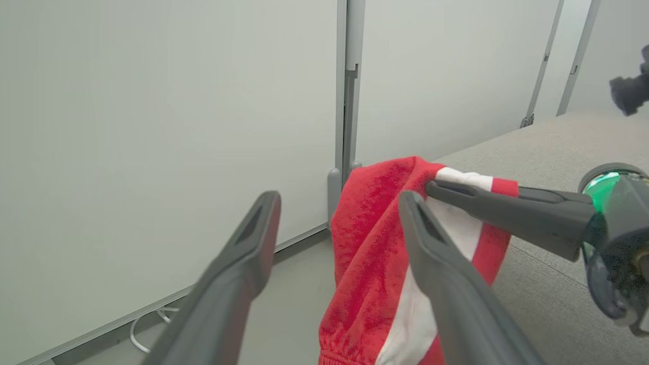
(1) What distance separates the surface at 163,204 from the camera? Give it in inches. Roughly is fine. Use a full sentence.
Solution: In this image, the depth of the surface at 163,204 is roughly 24 inches.
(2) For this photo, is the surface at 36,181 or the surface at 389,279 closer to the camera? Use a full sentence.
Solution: Looking at the surface at 36,181 and the surface at 389,279, the camera sits closer to the surface at 389,279.
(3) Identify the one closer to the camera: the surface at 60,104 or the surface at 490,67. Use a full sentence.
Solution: Comparing the surface at 60,104 with the surface at 490,67, the nearer to the camera is the surface at 60,104.
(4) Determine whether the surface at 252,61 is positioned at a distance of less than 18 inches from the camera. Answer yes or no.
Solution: no
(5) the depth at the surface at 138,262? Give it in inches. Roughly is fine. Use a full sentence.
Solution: The surface at 138,262 sits 24 inches from the camera.
